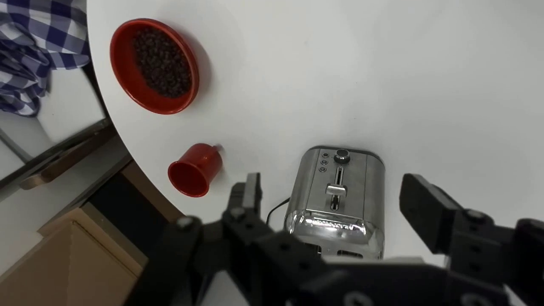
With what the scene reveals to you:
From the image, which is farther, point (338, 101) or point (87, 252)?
point (87, 252)

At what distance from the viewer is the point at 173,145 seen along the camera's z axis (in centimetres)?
71.6

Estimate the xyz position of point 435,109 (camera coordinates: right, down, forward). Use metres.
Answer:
(0.256, -0.071, 0.489)

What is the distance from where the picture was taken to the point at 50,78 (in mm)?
1026

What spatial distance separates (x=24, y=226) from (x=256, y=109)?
3.747 ft

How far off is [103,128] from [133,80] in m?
0.55

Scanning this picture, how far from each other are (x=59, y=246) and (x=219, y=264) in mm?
1120

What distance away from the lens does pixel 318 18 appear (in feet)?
1.54

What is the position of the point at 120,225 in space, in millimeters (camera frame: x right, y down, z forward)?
(-509, 239, 1045)

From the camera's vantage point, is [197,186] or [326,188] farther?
[197,186]

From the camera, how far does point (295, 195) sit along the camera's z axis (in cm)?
51.3

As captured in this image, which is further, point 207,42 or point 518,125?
point 207,42

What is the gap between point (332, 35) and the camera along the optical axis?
476 millimetres

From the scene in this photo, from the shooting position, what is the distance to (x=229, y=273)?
0.387ft

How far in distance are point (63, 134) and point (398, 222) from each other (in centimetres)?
117.4

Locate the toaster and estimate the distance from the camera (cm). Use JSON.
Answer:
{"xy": [352, 203], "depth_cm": 46.4}

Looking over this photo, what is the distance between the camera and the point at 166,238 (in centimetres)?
10.3

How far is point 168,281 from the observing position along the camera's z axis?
8.5 cm
